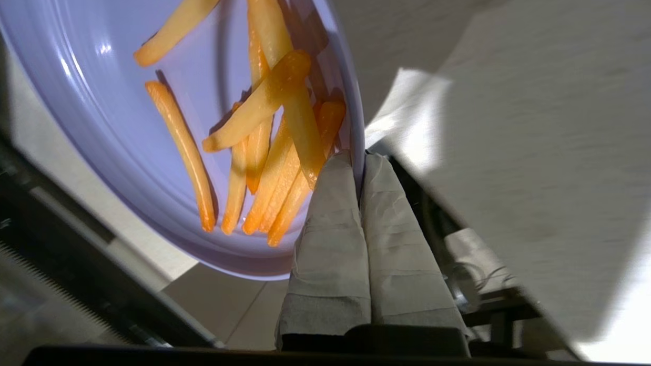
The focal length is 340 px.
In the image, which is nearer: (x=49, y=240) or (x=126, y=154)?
(x=126, y=154)

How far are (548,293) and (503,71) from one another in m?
0.150

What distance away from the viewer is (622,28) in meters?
0.127

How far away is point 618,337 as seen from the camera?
21.5 cm

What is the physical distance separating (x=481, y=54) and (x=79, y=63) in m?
0.208

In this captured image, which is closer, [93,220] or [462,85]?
[462,85]

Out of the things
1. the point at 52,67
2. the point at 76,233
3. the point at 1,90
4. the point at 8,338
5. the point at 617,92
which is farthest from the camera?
the point at 8,338

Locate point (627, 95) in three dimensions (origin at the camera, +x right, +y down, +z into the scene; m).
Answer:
(0.124, -0.036, 0.139)

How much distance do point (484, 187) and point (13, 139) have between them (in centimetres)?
47.5

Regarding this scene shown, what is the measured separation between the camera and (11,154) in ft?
1.280

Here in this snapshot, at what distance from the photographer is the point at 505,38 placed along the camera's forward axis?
0.144m

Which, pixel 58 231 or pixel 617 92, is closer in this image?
pixel 617 92

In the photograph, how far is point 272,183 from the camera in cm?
16.0

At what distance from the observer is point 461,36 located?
150mm

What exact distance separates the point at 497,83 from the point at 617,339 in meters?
0.191

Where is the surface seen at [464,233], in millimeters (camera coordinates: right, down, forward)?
(88, 32, 214)

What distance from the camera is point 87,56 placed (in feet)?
0.602

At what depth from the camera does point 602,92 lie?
14.2 centimetres

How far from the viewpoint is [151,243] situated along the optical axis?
404 mm

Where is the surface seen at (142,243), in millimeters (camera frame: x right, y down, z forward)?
(-225, 74, 413)

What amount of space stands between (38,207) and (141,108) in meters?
0.313

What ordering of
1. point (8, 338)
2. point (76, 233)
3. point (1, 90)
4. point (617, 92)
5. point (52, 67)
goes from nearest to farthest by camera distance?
point (617, 92)
point (52, 67)
point (1, 90)
point (76, 233)
point (8, 338)

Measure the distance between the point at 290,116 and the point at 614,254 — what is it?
18.9 cm
